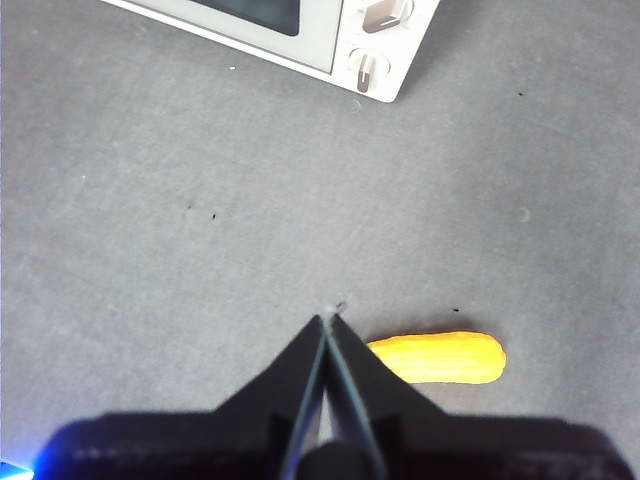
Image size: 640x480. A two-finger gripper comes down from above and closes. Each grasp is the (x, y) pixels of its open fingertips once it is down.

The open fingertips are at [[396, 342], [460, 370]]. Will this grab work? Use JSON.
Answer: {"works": false, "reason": "too_narrow"}

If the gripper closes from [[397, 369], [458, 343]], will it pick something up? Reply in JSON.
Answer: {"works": false, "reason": "finger_hits_object"}

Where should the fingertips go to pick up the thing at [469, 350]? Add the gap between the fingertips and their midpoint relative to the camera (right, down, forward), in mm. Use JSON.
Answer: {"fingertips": [[434, 320], [435, 391]], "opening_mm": 63, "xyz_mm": [98, 107, 413]}

